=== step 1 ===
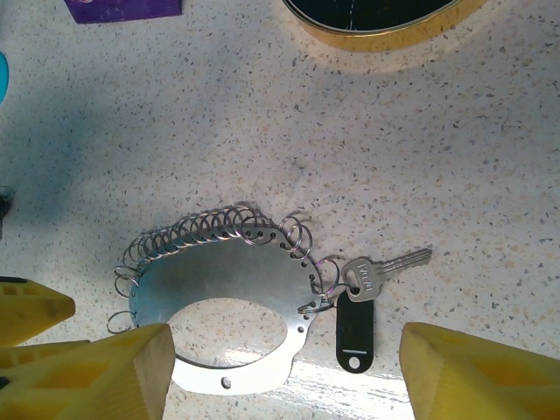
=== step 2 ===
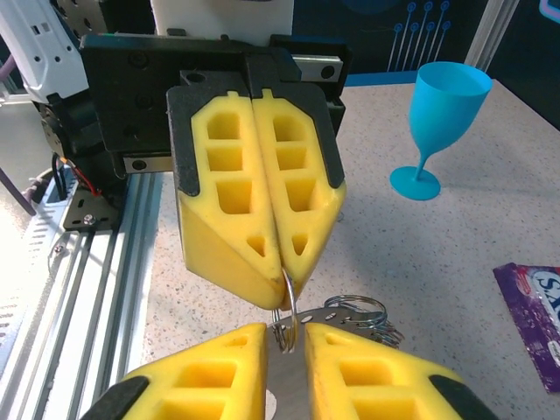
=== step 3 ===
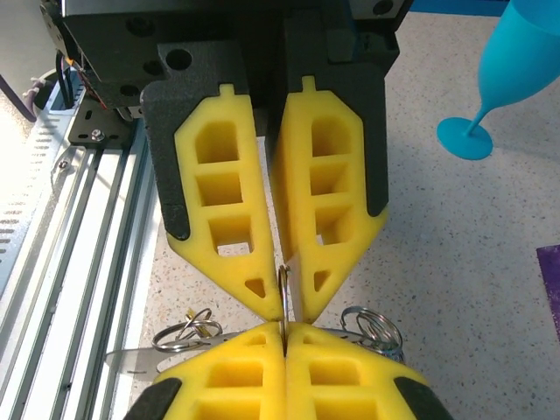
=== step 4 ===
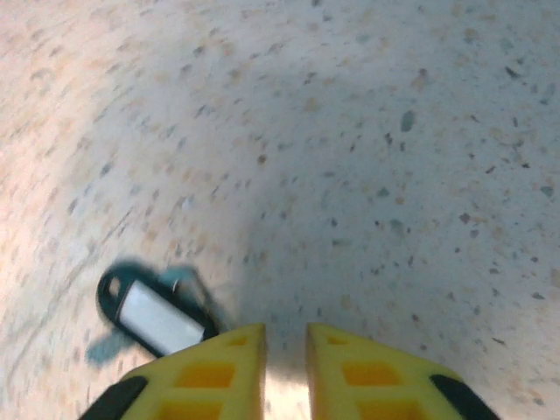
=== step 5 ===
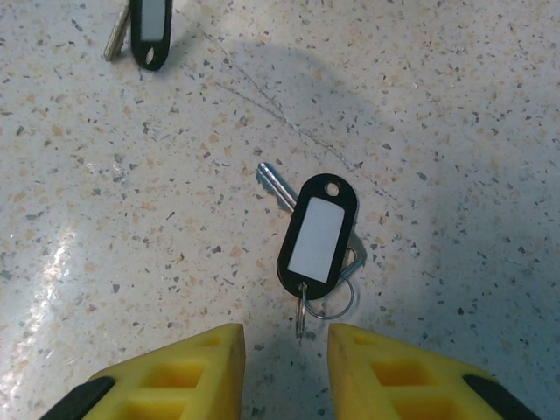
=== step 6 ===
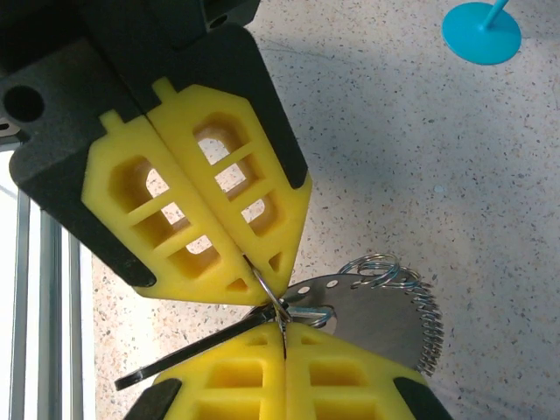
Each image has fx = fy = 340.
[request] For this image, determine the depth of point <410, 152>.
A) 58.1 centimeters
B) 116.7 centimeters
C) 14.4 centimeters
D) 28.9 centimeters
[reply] D
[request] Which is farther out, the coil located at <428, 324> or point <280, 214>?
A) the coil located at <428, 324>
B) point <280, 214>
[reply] A
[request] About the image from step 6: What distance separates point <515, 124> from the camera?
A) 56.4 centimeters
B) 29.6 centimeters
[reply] B
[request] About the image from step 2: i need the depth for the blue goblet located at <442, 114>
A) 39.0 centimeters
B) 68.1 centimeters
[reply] A
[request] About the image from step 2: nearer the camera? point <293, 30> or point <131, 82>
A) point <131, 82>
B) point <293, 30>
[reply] A
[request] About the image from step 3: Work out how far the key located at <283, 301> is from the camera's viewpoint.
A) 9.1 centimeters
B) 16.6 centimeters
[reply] A
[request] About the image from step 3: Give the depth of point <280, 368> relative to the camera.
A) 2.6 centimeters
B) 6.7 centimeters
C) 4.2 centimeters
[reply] B
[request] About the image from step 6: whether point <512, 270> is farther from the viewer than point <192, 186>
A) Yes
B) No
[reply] A
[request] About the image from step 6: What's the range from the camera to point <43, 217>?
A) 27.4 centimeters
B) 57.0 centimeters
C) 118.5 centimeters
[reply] A
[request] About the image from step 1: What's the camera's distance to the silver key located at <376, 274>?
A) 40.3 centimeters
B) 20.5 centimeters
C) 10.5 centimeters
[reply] B
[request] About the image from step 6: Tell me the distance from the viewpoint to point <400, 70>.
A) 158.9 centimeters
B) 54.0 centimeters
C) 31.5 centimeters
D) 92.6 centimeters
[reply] C
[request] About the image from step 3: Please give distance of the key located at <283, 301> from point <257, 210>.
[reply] 2.6 centimeters
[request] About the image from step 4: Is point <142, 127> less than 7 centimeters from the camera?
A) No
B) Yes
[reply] A
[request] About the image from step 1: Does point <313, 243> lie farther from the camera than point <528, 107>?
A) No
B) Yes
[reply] B
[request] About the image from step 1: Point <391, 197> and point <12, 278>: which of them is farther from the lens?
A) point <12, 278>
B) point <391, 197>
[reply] A
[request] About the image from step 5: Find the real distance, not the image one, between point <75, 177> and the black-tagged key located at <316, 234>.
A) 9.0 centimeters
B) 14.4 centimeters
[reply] A
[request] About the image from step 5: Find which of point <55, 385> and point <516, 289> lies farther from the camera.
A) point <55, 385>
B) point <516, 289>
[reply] B
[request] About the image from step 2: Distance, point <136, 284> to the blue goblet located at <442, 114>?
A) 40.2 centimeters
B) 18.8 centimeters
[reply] A
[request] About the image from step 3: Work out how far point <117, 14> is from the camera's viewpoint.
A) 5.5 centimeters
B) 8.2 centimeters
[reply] B
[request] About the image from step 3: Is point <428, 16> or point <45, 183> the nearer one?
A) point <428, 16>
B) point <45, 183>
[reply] B
